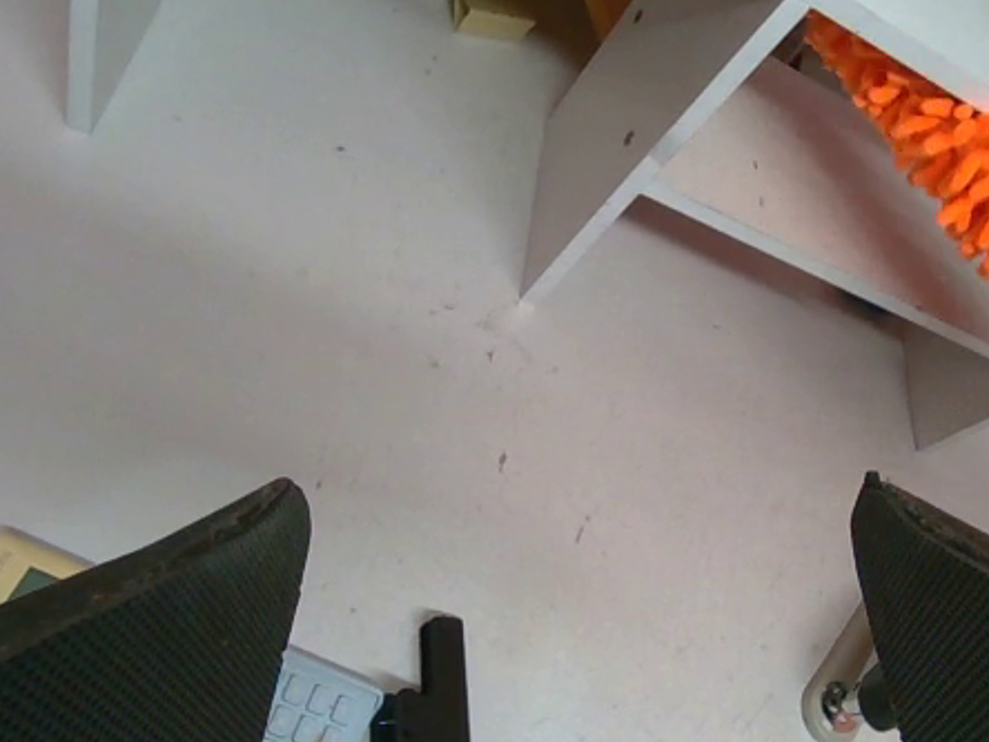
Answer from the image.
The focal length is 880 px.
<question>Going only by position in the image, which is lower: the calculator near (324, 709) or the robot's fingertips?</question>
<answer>In the image, the calculator near (324, 709) appears lower than the robot's fingertips.</answer>
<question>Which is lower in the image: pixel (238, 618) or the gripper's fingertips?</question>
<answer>Pixel (238, 618) is lower in the image.</answer>
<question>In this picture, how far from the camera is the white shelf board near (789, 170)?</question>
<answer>487 mm.</answer>
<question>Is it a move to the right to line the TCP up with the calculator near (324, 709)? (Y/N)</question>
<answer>N</answer>
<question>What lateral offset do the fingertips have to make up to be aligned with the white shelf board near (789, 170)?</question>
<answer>Looks like 115 mm to the right.</answer>
